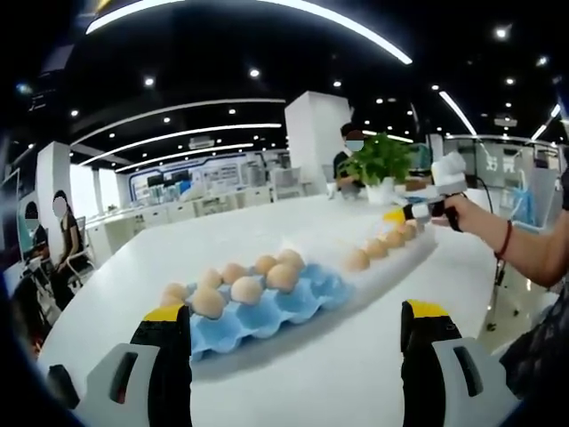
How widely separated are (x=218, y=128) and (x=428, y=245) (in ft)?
18.053

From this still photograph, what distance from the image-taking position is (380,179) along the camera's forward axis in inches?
30.64

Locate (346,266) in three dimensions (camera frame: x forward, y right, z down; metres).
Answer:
(0.270, 0.080, 0.073)

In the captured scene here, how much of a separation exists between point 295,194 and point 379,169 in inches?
96.70

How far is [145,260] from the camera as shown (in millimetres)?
448

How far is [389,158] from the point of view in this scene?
75.3 cm

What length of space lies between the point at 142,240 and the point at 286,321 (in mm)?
821

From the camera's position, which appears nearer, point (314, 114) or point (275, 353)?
point (275, 353)

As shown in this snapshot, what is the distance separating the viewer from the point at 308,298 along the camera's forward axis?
0.214m

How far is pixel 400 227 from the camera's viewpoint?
0.344 meters

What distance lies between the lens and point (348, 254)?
0.274 m

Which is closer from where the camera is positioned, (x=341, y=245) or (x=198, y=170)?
(x=341, y=245)

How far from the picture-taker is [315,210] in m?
0.879

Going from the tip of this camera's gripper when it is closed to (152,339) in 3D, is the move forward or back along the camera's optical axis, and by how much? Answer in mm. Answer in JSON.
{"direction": "back", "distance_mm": 66}

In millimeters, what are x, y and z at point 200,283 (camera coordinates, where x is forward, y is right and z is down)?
(232, -130, 92)

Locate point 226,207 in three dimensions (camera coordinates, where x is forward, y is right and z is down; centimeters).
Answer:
(332.7, -122.1, -18.2)

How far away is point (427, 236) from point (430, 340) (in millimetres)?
358

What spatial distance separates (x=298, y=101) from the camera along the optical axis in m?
3.565

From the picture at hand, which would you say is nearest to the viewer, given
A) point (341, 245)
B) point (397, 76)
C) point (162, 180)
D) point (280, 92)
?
point (341, 245)

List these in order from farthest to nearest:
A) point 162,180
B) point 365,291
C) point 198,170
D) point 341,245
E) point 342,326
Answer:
1. point 198,170
2. point 162,180
3. point 341,245
4. point 365,291
5. point 342,326

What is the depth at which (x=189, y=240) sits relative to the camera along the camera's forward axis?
0.607 metres

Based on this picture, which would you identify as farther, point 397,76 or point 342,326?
point 397,76

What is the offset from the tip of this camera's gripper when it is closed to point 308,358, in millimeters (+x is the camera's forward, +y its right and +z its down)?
(25, 18, 90)

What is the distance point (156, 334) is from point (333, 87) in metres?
4.264

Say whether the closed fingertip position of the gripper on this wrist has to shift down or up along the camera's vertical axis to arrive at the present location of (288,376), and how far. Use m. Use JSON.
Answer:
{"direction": "down", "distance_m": 0.097}

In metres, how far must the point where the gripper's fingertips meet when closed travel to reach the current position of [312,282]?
0.128

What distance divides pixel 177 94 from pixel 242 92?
4.385 feet
